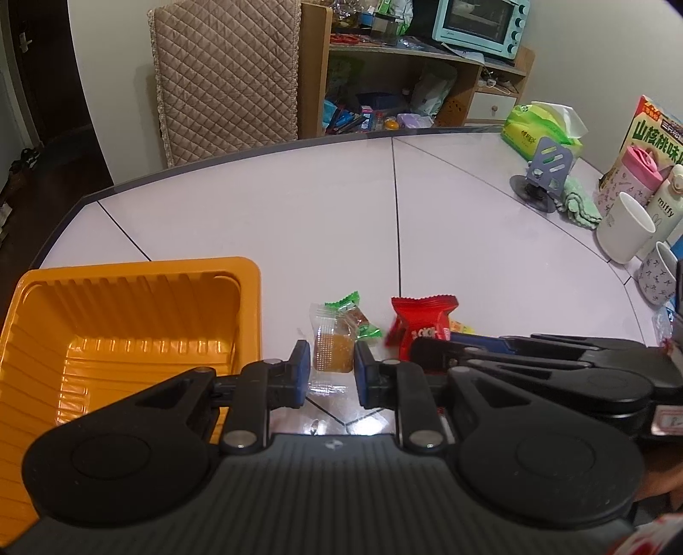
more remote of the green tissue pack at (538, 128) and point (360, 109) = point (360, 109)
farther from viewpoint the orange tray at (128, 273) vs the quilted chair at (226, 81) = quilted chair
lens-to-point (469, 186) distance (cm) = 40.3
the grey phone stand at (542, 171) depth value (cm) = 36.5
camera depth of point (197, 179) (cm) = 35.8
